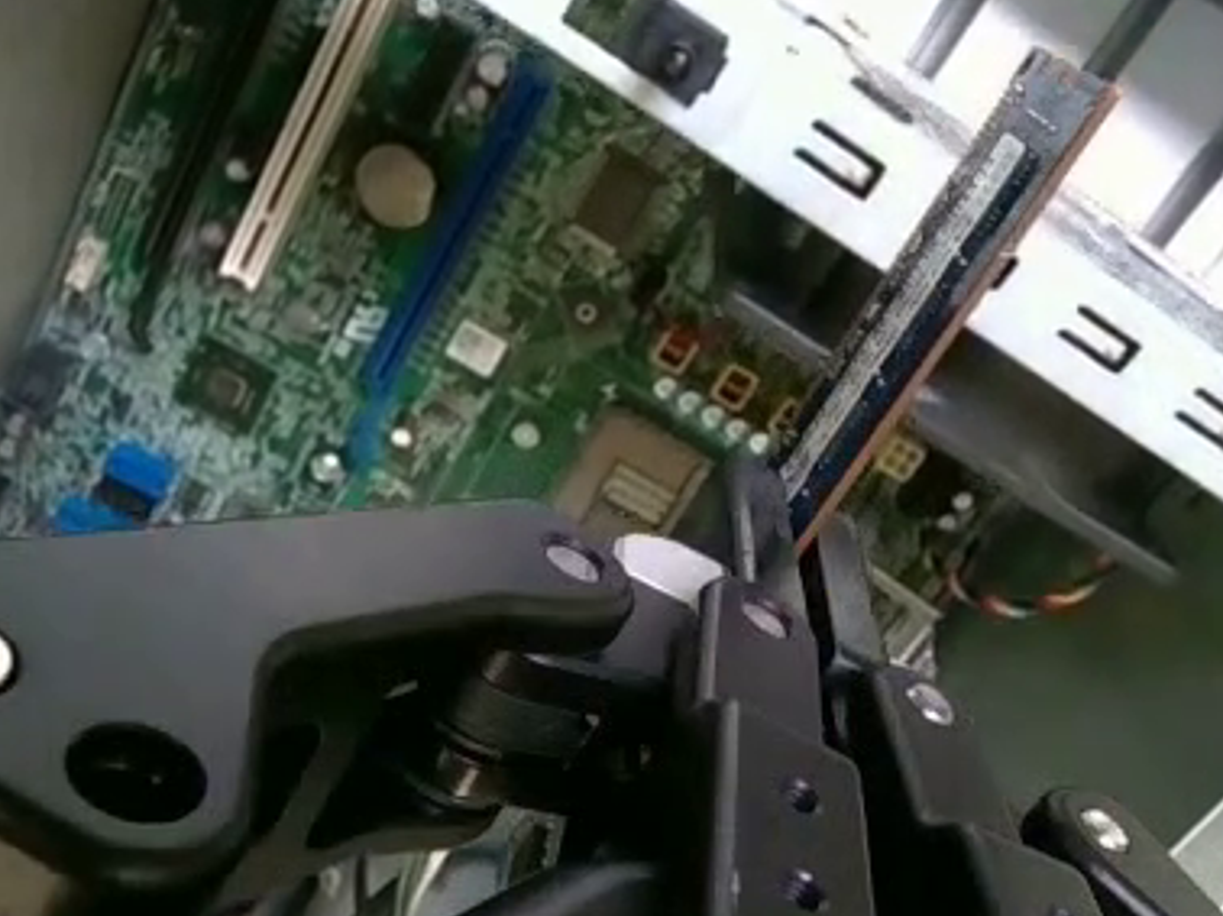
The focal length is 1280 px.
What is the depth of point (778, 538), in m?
0.138
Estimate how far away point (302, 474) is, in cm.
35.6
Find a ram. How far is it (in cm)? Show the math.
Position in the image: (939, 267)
Opposite edges: (790, 510), (1078, 68)
Span in the image = sqrt((1078 - 790)**2 + (510 - 68)**2) = 528 px
Actual span ~ 5.4 cm
Distance from the camera = focal length * actual span / span in the image = 1280 * 5.4 / 528 = 13.1 cm
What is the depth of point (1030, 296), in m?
0.173
